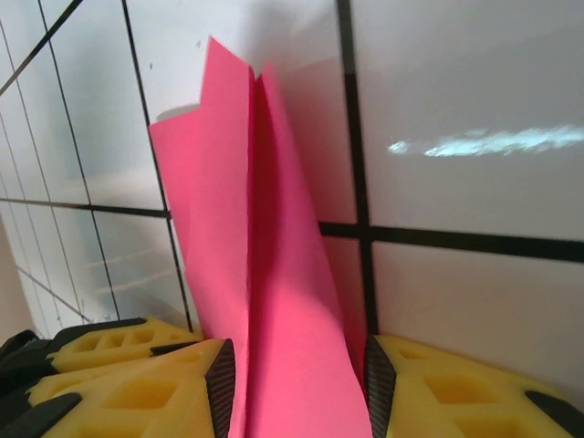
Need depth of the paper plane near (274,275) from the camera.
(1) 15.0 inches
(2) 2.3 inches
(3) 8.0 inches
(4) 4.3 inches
4

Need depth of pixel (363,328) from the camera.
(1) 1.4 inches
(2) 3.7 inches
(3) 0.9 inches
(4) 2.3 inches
2

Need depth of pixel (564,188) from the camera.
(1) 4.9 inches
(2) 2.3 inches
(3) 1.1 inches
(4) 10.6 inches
2

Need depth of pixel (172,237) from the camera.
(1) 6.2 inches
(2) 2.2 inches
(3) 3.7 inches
1

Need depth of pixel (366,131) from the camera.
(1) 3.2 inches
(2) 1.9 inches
1

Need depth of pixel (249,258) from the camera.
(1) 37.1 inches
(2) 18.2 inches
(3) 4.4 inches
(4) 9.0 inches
3

